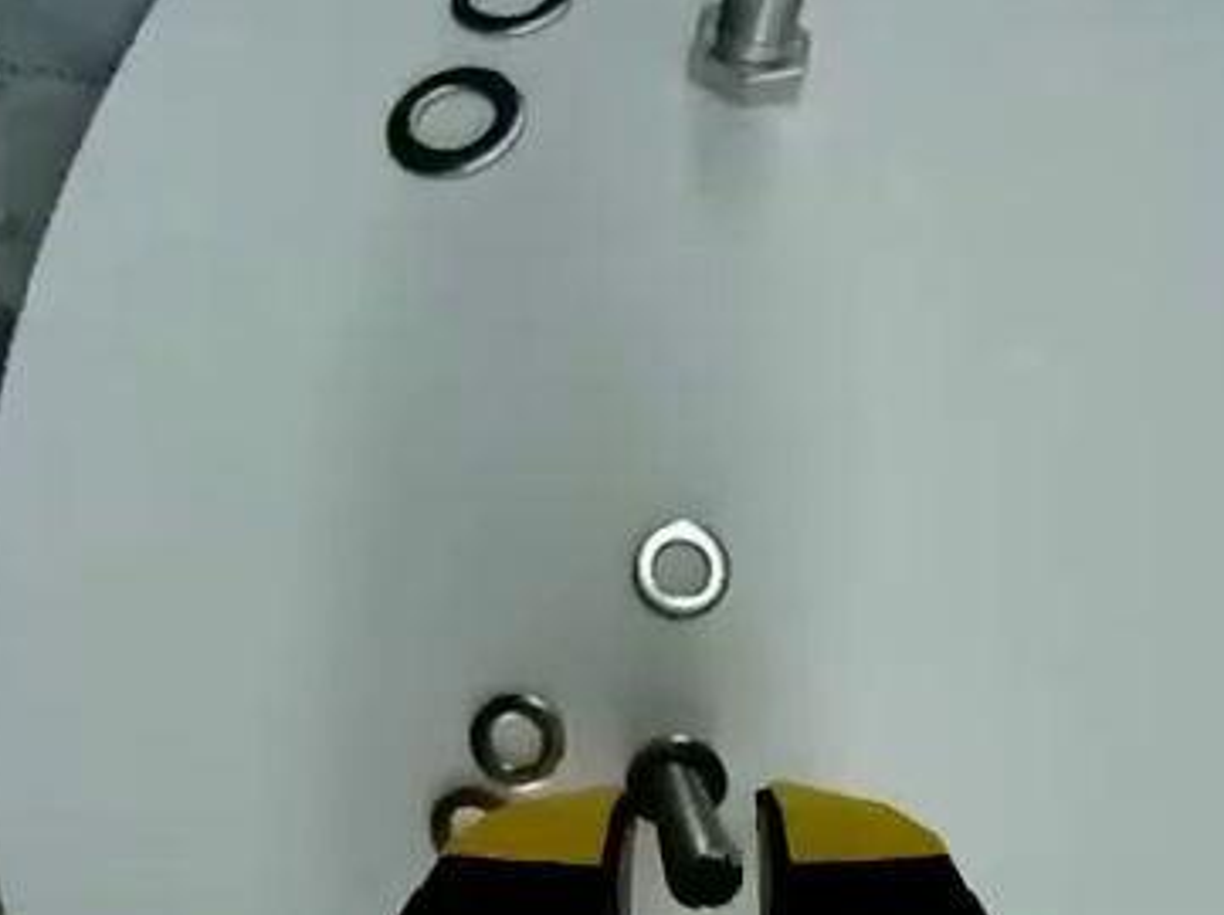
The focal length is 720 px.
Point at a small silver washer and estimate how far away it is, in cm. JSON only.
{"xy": [679, 533], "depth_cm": 14.5}
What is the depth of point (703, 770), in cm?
13.4
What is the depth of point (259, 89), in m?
0.163
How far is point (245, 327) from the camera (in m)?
0.149
